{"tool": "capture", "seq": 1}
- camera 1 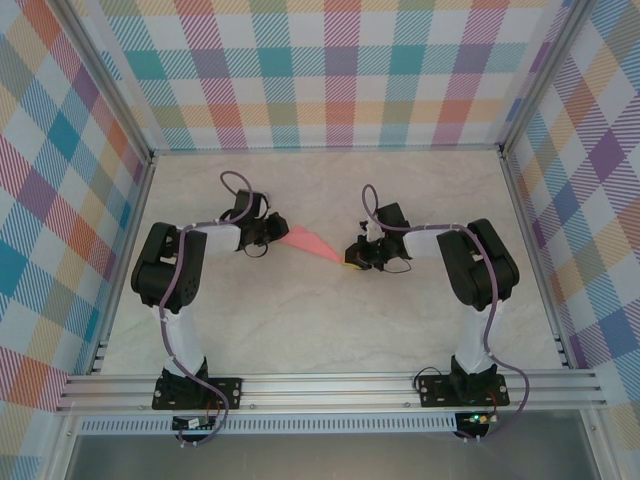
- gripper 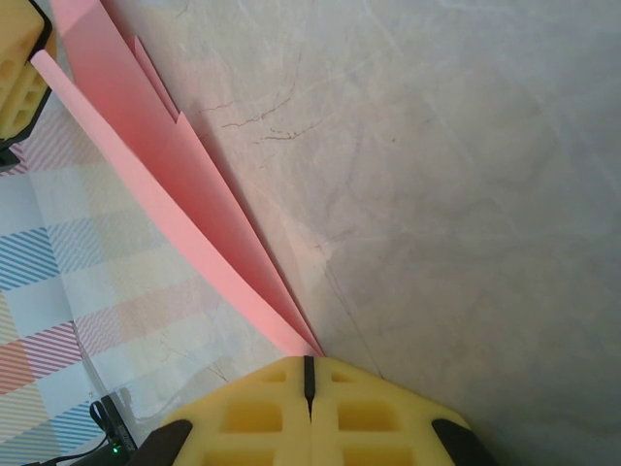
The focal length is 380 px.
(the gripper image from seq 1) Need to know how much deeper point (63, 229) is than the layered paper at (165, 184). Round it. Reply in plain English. Along the optical axis, point (63, 229) is offset behind the layered paper at (165, 184) by 28 cm.
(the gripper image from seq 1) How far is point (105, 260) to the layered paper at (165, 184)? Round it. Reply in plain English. Measured point to point, point (105, 260) and the layered paper at (165, 184) are 18 cm apart.
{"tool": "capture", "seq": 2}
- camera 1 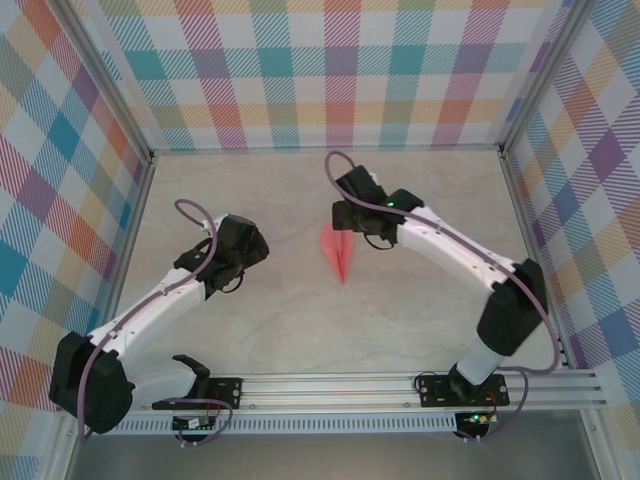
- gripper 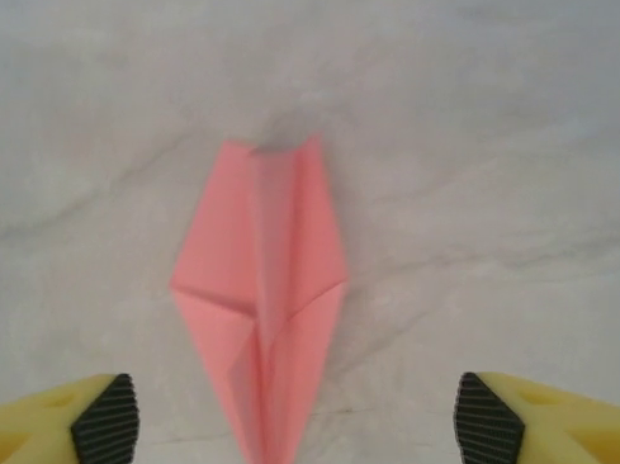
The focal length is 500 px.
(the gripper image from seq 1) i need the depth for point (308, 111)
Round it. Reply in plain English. The distance from the camera to point (308, 111) is 7 cm.
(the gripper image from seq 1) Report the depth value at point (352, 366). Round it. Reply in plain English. The range from the camera to point (352, 366) is 8 cm.
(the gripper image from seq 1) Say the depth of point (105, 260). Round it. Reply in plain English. The camera's distance to point (105, 260) comes out to 27 cm.
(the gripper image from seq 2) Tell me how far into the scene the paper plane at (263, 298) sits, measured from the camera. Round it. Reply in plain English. The z-distance from the camera to the paper plane at (263, 298) is 29 cm.
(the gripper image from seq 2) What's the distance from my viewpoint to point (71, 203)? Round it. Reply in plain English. By my estimate, point (71, 203) is 31 cm from the camera.
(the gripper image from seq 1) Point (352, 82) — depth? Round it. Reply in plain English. Point (352, 82) lies at roughly 6 cm from the camera.
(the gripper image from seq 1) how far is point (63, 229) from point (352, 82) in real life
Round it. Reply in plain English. The vector from point (352, 82) to point (63, 229) has a length of 44 cm.
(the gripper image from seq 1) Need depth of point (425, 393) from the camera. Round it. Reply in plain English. Measured from the camera, point (425, 393) is 7 cm away.
